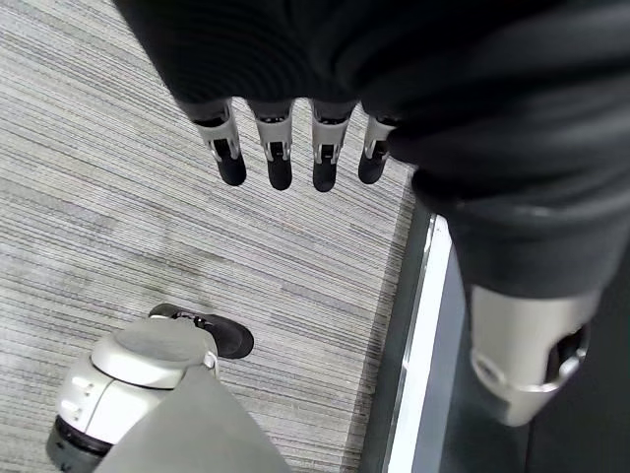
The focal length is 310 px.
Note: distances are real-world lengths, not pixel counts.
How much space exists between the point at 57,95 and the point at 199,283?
0.409m

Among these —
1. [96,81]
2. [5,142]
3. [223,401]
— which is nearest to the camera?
[223,401]

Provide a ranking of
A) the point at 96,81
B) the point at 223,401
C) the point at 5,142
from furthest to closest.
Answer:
the point at 96,81, the point at 5,142, the point at 223,401

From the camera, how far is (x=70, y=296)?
0.512 metres

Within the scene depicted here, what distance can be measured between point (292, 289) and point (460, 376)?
371 millimetres

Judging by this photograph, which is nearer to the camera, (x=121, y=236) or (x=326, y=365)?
(x=121, y=236)

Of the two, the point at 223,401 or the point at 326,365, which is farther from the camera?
the point at 326,365

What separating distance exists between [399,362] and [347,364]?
13.6 centimetres

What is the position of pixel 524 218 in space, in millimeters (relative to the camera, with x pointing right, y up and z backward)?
(28, 5, -44)

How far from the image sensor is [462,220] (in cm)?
5.1

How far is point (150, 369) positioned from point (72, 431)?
0.198 feet

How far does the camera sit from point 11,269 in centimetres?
48.8

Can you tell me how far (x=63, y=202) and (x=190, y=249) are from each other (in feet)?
0.705

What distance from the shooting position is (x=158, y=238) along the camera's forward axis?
1.875 ft

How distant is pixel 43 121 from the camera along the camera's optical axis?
1.722 ft

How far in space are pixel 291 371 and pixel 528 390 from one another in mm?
613

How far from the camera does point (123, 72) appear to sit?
578 millimetres

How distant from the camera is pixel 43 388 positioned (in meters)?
0.474

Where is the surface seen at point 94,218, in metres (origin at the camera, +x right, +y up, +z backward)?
(-0.399, 0.062, -0.539)

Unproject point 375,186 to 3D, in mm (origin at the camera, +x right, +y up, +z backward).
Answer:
(128, 166, -762)

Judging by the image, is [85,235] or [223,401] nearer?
[223,401]

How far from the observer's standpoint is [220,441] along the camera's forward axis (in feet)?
0.539

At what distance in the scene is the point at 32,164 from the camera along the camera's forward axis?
51.4cm
